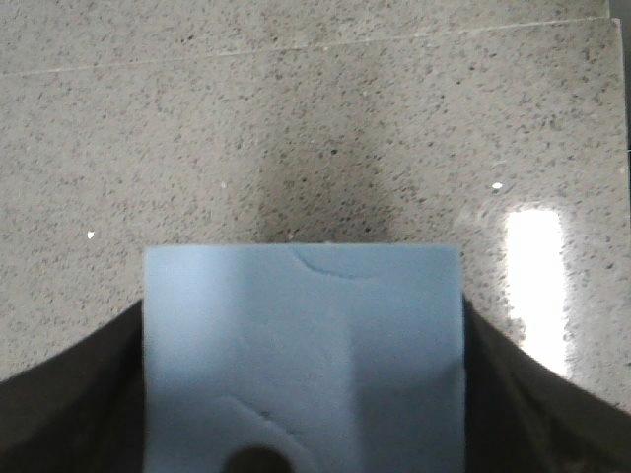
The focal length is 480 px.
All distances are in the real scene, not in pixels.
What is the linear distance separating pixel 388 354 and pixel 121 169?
0.256m

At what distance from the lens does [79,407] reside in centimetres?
7.1

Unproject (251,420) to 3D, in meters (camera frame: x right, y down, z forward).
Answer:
(-0.012, 0.037, 0.088)

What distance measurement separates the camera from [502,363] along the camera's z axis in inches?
3.36

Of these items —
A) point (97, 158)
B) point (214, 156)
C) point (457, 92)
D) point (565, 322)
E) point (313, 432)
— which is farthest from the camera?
point (97, 158)

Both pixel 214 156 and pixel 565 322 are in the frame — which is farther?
pixel 214 156

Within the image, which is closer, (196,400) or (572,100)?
(196,400)

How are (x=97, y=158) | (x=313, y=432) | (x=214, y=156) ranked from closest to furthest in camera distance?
(x=313, y=432) → (x=214, y=156) → (x=97, y=158)

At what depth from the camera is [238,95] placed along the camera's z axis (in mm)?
286

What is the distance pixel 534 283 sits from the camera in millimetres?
234

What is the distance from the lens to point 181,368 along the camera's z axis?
90 millimetres

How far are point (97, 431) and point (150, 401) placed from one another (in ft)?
0.043

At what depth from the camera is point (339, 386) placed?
88mm

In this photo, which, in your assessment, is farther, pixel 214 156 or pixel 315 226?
pixel 214 156

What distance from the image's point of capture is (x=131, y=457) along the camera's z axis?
0.288 feet

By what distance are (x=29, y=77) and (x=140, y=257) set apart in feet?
0.496

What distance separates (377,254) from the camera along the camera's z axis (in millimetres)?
91

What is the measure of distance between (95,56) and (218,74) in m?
0.090

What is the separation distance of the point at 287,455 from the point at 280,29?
0.248 metres

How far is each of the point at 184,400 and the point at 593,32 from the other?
0.826 feet

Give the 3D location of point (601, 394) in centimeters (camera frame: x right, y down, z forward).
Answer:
(13.1, 8.3, 22.3)

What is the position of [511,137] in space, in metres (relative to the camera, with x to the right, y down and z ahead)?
(0.098, -0.039, 0.244)

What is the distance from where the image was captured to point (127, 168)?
0.300 meters
